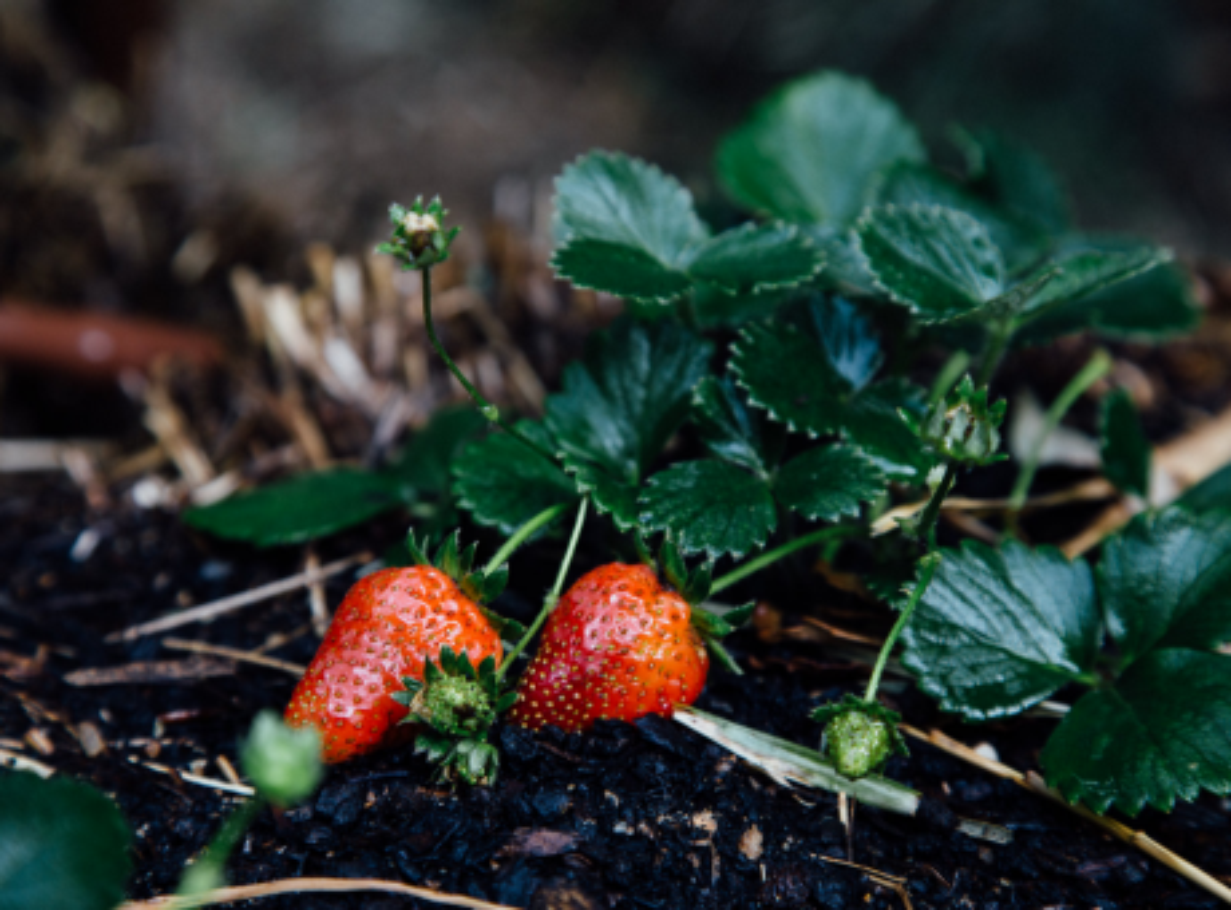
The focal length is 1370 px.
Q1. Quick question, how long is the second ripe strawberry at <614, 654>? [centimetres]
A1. approx. 3.3 cm

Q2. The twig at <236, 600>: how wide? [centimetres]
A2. approx. 0.3 cm

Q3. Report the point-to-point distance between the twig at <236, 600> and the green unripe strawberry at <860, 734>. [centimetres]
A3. approx. 13.2 cm

